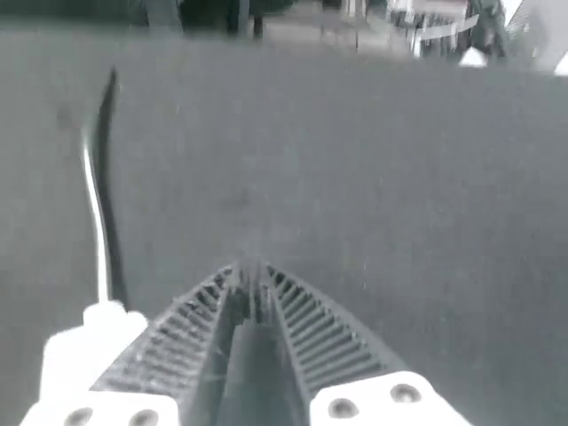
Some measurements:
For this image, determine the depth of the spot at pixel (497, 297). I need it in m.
0.146 m.
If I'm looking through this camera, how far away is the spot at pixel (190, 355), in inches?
3.6 in.
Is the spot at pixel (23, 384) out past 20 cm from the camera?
No.
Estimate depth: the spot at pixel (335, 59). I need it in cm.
18.9 cm.
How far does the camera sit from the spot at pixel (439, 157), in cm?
16.8 cm.
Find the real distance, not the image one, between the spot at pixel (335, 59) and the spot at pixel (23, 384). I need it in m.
0.175 m.
